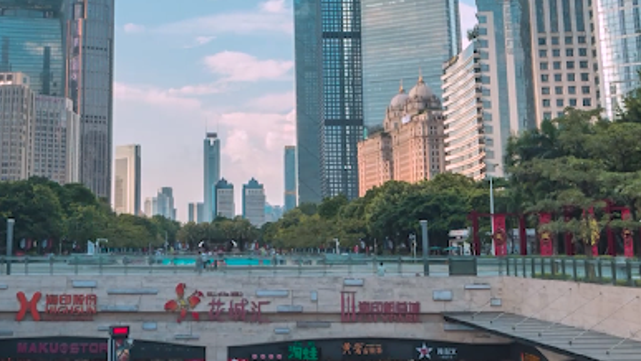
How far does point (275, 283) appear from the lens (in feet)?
121

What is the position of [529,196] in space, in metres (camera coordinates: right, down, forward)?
(14.26, 0.95, 61.76)

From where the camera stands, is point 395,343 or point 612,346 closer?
point 612,346

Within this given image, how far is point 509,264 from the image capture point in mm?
38397

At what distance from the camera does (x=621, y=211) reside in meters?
52.9

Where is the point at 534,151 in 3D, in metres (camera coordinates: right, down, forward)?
(19.43, -2.89, 81.74)

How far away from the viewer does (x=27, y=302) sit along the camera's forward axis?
34944mm

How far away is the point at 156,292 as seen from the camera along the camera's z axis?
35.9 meters

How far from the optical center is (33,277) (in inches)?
1397

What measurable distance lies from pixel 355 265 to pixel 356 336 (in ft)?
10.2

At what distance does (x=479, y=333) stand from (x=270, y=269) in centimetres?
911

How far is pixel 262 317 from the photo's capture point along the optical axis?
3640cm

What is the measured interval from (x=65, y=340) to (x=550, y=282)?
771 inches

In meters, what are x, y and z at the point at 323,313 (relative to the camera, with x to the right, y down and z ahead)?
(0.00, 5.68, 36.91)

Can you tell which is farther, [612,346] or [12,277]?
[12,277]

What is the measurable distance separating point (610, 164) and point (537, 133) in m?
40.0

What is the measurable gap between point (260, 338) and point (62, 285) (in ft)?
29.2

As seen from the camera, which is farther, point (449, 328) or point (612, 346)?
point (449, 328)

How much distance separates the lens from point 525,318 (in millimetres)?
35476

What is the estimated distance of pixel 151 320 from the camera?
3572cm

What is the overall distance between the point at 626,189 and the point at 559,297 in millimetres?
4617
